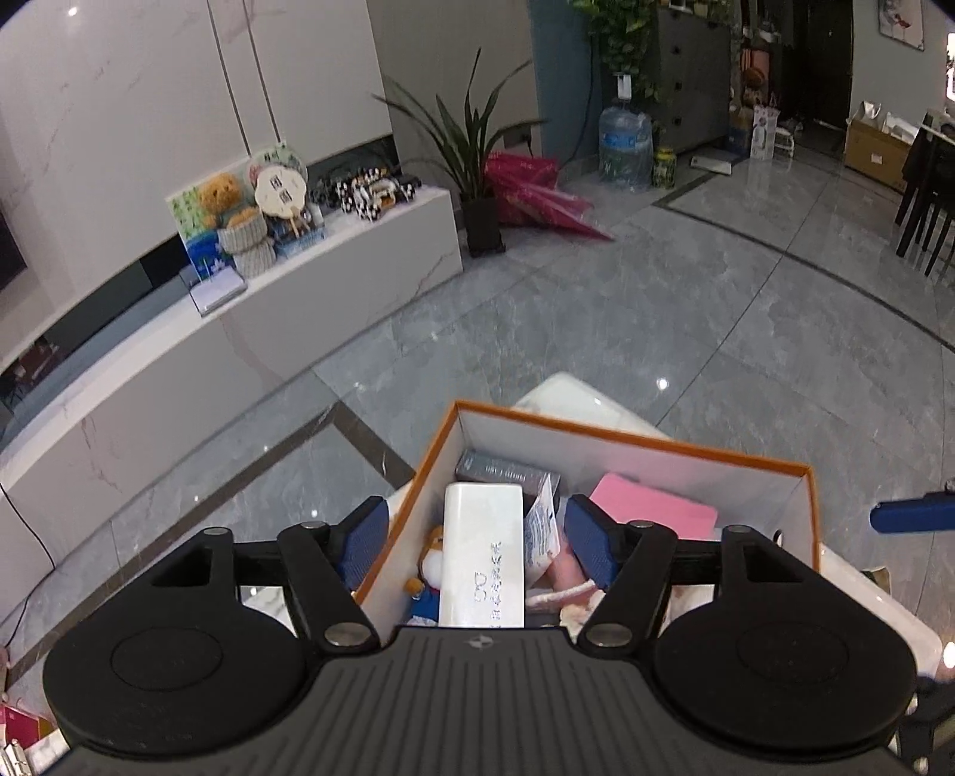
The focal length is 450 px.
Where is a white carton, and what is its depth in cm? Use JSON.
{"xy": [484, 550], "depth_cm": 29.6}
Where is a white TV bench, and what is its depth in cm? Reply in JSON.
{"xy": [335, 263], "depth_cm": 114.6}
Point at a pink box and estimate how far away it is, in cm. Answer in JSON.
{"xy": [651, 508], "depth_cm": 31.5}
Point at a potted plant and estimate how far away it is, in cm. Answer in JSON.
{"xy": [472, 162], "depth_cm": 133.5}
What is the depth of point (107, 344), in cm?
100.4
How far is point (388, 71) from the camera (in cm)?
114.9
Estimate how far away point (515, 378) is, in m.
1.109
